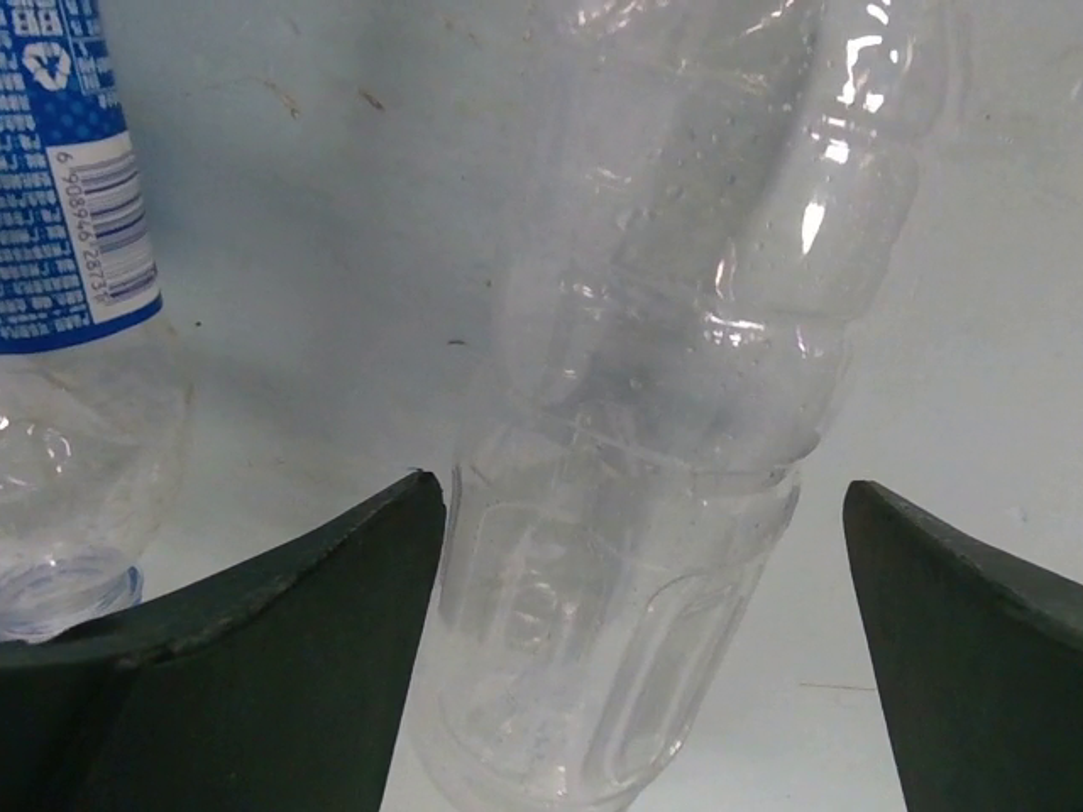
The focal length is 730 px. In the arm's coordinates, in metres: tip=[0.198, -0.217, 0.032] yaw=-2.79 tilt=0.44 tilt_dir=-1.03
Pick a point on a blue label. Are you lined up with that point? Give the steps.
Blue label: at (39, 241)
Going straight down, the gripper lands at: (647, 440)
Gap right in the image ≈ -0.100 m
Gap up in the image ≈ 0.053 m
Image right, in the arm's axes = (cos(yaw), sin(yaw)) = (cos(-2.79), sin(-2.79)) = (-0.939, -0.344)
Image up, in the arm's axes = (-sin(yaw), cos(yaw)) = (0.344, -0.939)
Move = gap right * image right + gap up * image up = -0.100 * (-0.939, -0.344) + 0.053 * (0.344, -0.939) = (0.112, -0.015) m
Target = tip + move = (0.198, -0.217) + (0.112, -0.015) = (0.310, -0.232) m
Length of the move = sqrt(0.112^2 + (-0.015)^2) = 0.113 m
Lined up (within 0.02 m)? 0.113 >= 0.02, so no
